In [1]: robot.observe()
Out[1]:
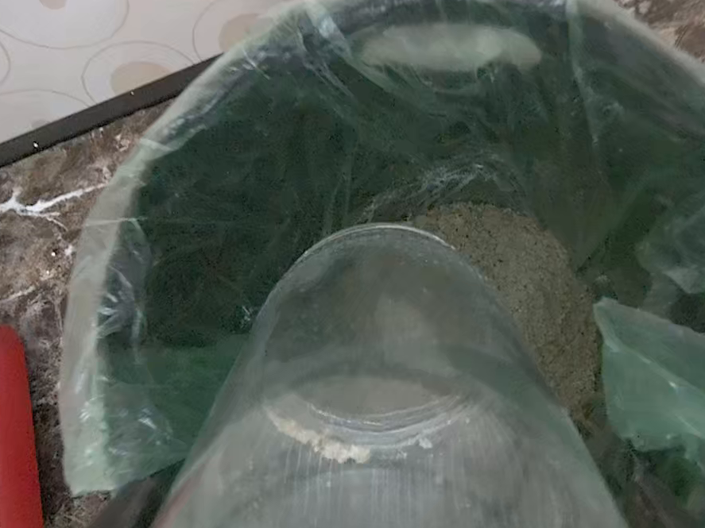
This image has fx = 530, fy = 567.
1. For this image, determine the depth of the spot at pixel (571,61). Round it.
16 cm
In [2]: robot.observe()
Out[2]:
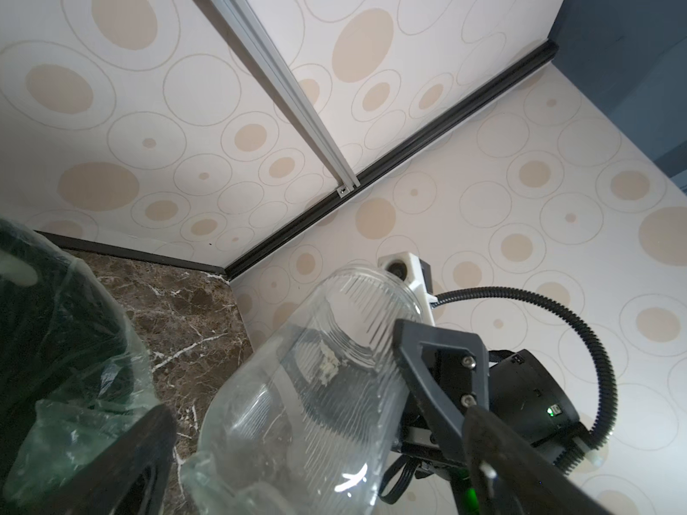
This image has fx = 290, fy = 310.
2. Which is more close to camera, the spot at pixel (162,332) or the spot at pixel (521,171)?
the spot at pixel (162,332)
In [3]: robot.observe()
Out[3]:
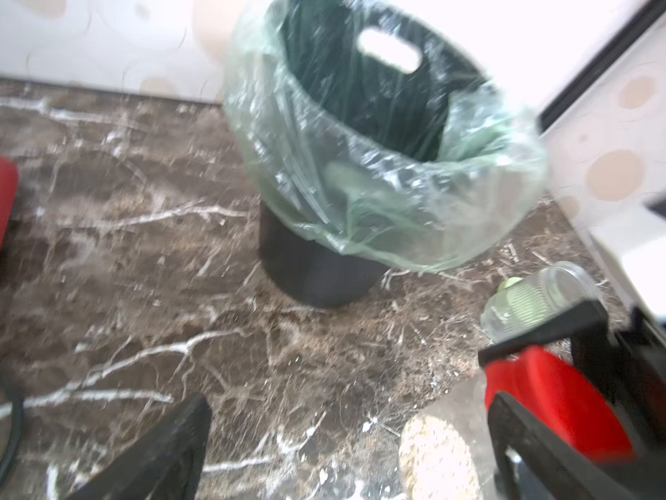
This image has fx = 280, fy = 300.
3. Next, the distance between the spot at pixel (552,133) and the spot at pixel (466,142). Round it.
72 cm
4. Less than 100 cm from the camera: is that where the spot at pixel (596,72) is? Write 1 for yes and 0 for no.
1
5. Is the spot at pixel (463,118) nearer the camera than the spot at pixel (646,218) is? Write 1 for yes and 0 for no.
0
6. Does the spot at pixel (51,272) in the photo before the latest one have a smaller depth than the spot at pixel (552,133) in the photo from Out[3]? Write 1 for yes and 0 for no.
1
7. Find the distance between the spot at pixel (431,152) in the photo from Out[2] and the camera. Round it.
75 cm
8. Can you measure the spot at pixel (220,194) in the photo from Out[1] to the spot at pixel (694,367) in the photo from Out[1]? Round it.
16 cm
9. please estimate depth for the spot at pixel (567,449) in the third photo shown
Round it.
6 cm
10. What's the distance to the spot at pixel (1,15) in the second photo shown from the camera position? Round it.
23 cm
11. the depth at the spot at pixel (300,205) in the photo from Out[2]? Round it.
76 cm
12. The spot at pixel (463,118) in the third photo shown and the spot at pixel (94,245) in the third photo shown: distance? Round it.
40 cm
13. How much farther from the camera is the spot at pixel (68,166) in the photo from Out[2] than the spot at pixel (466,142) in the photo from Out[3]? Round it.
16 cm
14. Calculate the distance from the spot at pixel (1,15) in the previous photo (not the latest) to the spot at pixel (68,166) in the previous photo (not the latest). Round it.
18 cm
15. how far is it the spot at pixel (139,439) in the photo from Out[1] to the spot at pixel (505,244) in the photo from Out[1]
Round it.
25 cm
